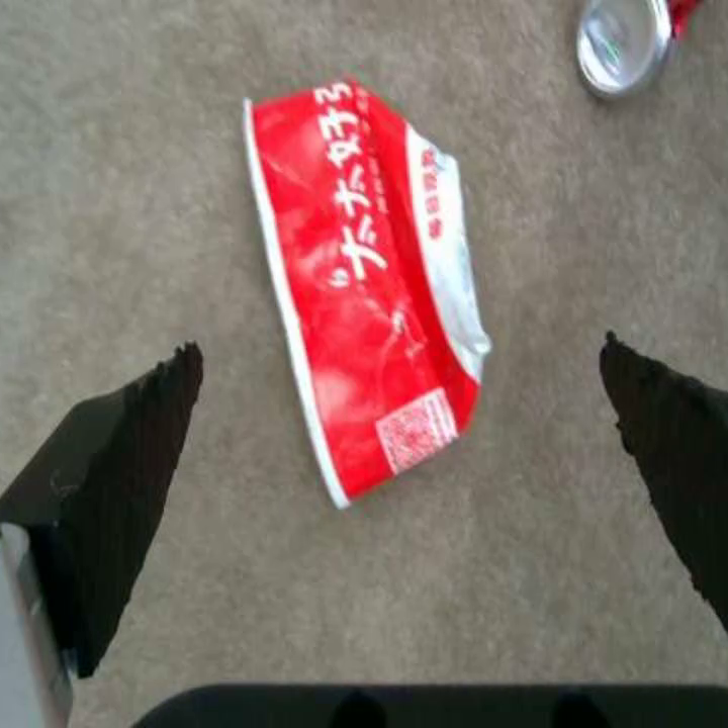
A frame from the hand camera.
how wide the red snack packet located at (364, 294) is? 9.3cm
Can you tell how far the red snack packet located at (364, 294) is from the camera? 23.9cm
